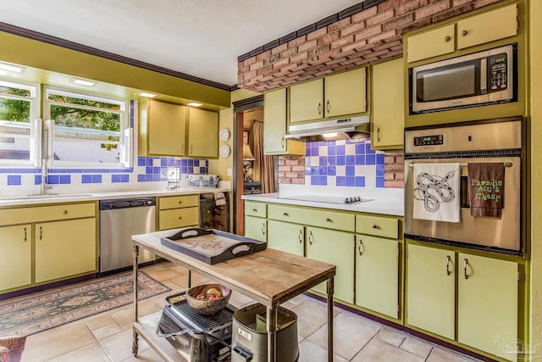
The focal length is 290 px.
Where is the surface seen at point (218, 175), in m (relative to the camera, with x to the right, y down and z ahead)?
(-0.87, -0.09, 4.82)

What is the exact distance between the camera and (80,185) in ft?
12.0

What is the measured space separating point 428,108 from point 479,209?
29.2 inches

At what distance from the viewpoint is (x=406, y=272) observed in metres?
2.12

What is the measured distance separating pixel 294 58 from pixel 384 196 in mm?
1614

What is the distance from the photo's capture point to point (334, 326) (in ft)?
7.47

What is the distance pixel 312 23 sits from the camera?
8.64 feet

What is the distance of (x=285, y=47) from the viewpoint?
9.46ft

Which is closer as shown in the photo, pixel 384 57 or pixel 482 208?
pixel 482 208

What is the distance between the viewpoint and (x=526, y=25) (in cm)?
165

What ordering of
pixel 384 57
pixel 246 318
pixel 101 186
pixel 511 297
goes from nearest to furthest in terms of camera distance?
1. pixel 246 318
2. pixel 511 297
3. pixel 384 57
4. pixel 101 186

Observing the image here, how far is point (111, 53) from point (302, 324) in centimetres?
346

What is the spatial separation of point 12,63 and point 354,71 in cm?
318

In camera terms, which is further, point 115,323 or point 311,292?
point 311,292

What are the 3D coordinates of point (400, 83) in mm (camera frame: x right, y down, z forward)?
(1087, -820, 2422)

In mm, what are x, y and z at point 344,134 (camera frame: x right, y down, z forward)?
(740, -470, 2904)

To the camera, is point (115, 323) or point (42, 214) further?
point (42, 214)

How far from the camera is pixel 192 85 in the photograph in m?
4.12

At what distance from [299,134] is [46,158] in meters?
2.92

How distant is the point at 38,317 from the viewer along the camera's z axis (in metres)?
2.36

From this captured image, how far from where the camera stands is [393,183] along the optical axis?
2797 mm

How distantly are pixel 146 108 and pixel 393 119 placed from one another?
10.4 feet

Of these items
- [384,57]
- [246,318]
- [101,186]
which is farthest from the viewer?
[101,186]
